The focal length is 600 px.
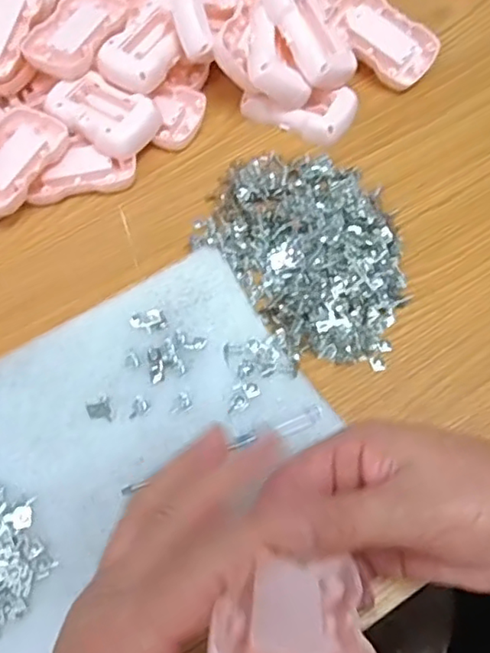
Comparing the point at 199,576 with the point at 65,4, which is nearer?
the point at 199,576

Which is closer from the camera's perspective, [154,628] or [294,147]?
[154,628]

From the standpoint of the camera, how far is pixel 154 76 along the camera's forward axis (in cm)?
44.4

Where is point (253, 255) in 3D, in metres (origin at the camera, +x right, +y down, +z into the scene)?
(0.005, -0.049, 0.409)

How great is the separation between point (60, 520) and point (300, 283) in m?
0.204

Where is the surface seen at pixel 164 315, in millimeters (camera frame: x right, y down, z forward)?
(-53, -7, 388)

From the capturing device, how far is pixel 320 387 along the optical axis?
377 mm

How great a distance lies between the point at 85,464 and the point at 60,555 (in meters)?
0.050

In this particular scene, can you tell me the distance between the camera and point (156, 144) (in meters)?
0.460

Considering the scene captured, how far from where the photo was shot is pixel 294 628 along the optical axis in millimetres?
212

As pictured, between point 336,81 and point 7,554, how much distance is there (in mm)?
397

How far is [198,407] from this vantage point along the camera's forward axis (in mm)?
362

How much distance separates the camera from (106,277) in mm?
414

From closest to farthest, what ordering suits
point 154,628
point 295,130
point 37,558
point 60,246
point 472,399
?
point 154,628
point 37,558
point 472,399
point 60,246
point 295,130

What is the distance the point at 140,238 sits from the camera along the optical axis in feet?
1.395

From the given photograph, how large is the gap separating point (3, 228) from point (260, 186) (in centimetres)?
19.2

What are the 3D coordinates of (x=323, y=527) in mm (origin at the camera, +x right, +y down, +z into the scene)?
(32, 82, 250)

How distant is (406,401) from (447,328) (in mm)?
60

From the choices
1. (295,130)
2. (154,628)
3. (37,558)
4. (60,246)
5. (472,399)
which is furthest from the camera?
(295,130)

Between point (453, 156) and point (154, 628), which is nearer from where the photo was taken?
point (154, 628)

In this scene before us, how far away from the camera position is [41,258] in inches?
16.57

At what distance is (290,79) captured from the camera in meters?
0.442

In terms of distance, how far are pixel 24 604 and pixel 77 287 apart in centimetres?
20.0
